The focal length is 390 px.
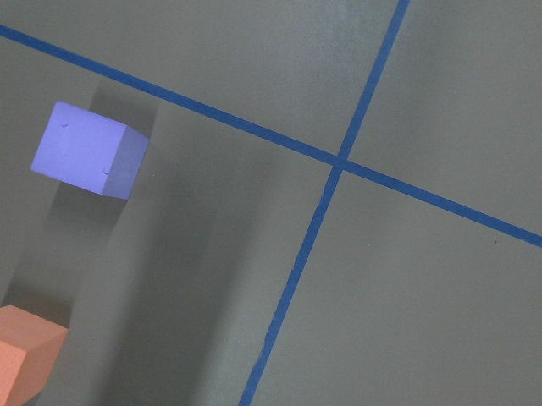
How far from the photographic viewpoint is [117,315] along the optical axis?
363 mm

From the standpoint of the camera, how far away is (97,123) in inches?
12.24

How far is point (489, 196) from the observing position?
368mm

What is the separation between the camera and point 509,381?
1.184ft

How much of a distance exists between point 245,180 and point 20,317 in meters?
0.235

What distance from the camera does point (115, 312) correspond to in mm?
363

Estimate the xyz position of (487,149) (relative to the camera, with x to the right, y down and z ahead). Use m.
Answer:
(0.205, -0.050, 0.370)

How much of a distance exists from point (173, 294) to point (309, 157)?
18.1 centimetres

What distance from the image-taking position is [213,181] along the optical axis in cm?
36.8

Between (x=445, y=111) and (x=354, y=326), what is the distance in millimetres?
221

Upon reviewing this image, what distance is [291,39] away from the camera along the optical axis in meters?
0.374

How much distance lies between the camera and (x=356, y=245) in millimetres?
366

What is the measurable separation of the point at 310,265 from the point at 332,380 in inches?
4.24

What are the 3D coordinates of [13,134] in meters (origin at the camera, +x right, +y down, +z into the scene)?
(-0.244, -0.064, 0.370)

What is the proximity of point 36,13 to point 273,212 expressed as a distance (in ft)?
0.978

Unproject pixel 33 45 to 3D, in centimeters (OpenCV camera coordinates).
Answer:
(-22.8, -15.0, 37.3)

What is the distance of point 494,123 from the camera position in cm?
37.1

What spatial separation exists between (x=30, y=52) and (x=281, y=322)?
0.351 meters
